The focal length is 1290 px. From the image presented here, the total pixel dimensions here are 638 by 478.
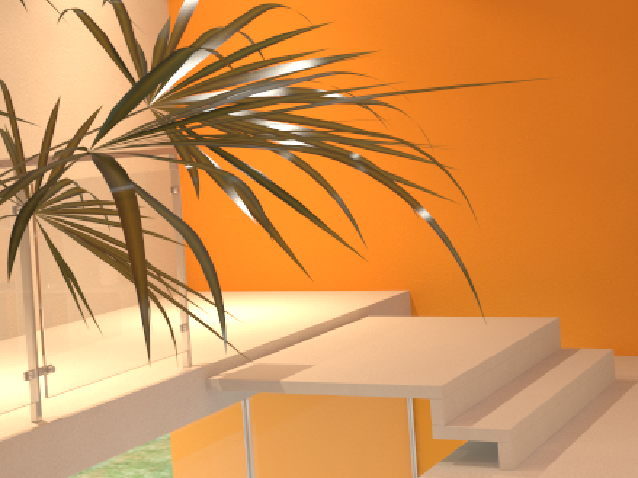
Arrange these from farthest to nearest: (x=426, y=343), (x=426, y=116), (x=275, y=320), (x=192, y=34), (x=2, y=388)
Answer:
1. (x=192, y=34)
2. (x=426, y=116)
3. (x=275, y=320)
4. (x=426, y=343)
5. (x=2, y=388)

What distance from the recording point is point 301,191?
24.9 ft

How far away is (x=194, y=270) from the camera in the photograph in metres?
7.95

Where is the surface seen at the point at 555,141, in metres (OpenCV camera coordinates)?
(1.26, -0.52, 6.91)

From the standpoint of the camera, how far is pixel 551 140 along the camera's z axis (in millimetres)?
6922

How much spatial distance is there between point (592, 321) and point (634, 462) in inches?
86.8

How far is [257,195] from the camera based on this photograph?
771 centimetres

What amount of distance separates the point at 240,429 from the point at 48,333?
145 centimetres

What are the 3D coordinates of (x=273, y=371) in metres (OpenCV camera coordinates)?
(-0.19, 0.54, 5.36)

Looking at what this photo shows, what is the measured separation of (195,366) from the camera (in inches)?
208

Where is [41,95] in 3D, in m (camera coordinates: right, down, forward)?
(-1.46, -0.76, 6.69)

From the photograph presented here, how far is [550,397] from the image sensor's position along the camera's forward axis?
526cm

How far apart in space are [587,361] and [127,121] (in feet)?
9.84

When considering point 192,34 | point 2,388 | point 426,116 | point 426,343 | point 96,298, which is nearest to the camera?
point 2,388

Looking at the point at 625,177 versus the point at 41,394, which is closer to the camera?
the point at 41,394

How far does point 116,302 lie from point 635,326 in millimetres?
3161

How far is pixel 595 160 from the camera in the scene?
6.84 meters

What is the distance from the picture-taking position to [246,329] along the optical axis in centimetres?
625

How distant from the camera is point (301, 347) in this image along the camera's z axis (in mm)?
5905

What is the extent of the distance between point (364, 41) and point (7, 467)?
3.88 m

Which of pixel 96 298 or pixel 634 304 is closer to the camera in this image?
pixel 96 298

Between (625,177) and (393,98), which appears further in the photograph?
(393,98)

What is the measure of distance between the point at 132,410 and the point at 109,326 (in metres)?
0.33
